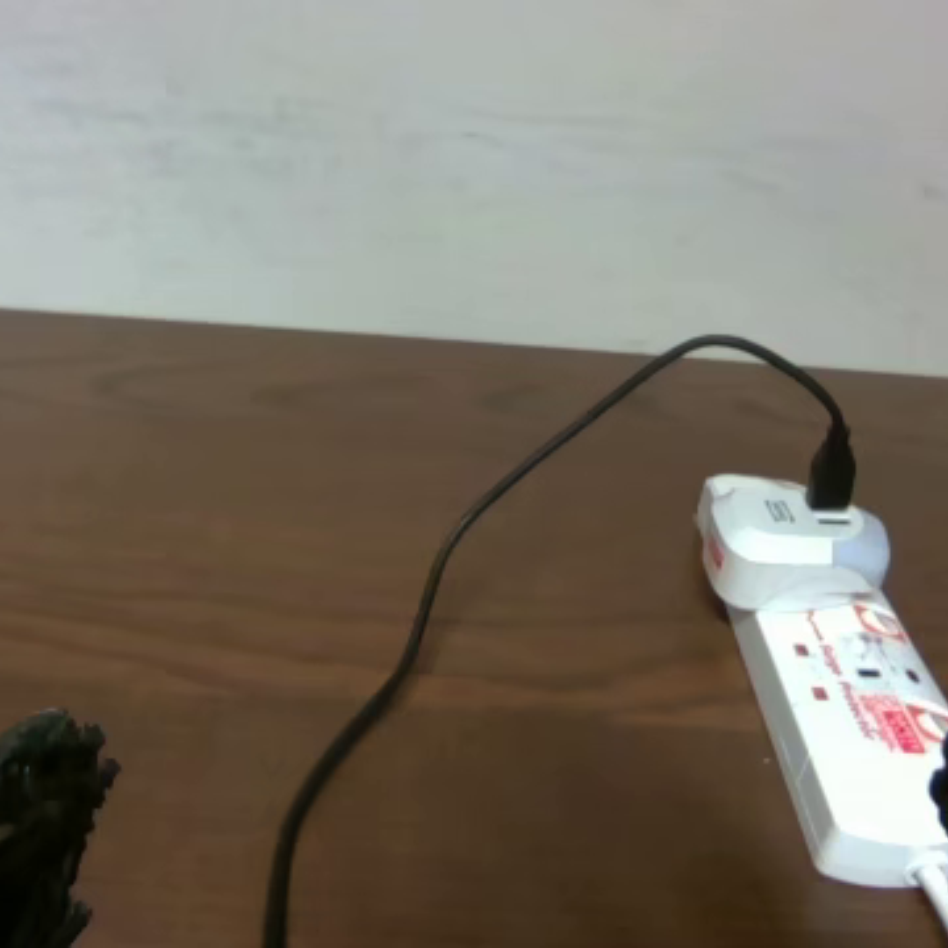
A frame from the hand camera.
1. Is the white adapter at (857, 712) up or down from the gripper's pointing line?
down
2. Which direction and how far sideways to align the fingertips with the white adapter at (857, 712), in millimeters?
122 right
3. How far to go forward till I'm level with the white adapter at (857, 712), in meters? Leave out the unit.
0.158
